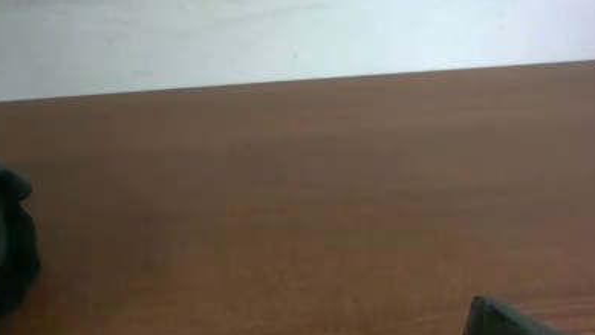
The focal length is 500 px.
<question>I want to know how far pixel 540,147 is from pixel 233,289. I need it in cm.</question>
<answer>Close to 33.9 centimetres.</answer>
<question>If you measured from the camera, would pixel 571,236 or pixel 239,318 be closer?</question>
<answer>It looks like pixel 239,318 is nearer.</answer>
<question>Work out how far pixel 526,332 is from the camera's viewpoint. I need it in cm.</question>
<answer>8.4 centimetres from the camera.</answer>
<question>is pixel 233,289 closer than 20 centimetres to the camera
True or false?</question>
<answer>false</answer>
